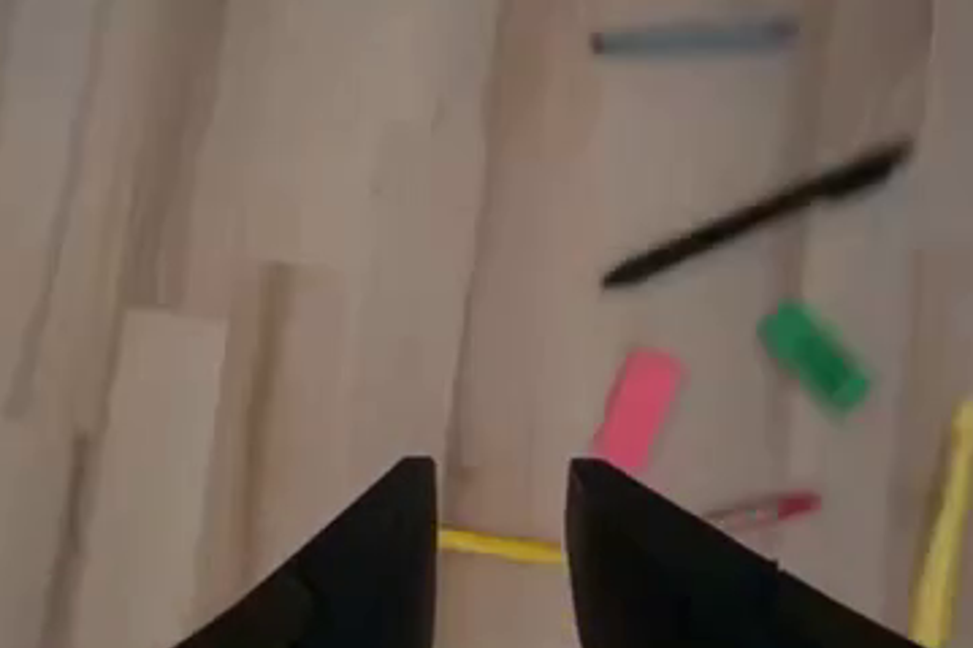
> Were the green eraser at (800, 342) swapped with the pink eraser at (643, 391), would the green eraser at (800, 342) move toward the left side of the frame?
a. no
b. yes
b
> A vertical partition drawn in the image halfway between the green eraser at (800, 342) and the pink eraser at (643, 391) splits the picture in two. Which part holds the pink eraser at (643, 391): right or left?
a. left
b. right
a
